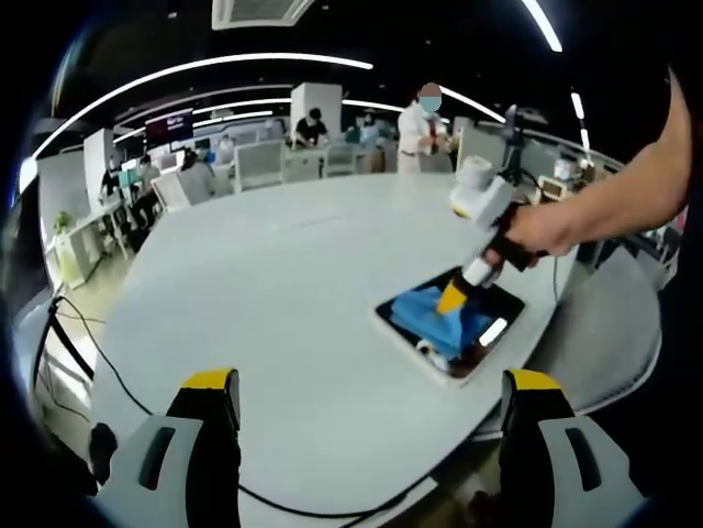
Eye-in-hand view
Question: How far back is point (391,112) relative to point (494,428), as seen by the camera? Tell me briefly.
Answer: Seen from the camera, point (391,112) lies further off than point (494,428) by about 4.15 metres.

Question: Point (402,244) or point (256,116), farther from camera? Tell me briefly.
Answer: Between point (402,244) and point (256,116), the one lying at greater depth is point (256,116).

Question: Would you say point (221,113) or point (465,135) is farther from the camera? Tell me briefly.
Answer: Between point (221,113) and point (465,135), the more distant from the lens is point (221,113).

